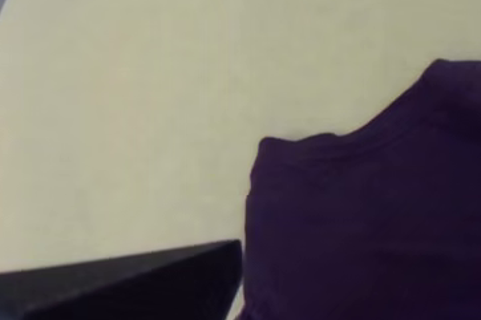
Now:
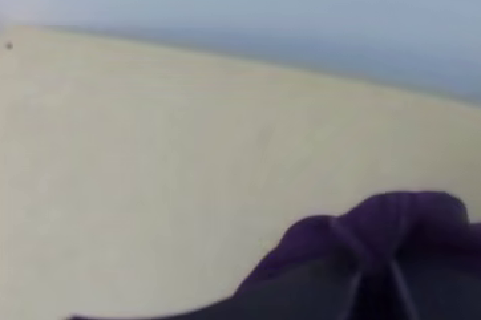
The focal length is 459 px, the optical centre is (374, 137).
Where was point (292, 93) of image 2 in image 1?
out of view
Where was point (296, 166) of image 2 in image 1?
out of view
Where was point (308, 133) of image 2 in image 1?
out of view
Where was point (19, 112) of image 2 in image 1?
out of view
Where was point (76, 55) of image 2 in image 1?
out of view
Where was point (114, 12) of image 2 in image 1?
out of view
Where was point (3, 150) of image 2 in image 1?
out of view
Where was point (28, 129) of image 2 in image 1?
out of view
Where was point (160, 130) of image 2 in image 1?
out of view
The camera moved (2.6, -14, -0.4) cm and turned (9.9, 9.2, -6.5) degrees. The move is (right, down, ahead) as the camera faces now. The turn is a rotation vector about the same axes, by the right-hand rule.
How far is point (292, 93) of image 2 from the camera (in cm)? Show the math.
Match in image 1: out of view, so can't triangulate
Depth by eye ≈ 36.4 cm
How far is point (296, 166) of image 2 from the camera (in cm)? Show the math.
Match in image 1: out of view, so can't triangulate
Depth by eye ≈ 33.4 cm
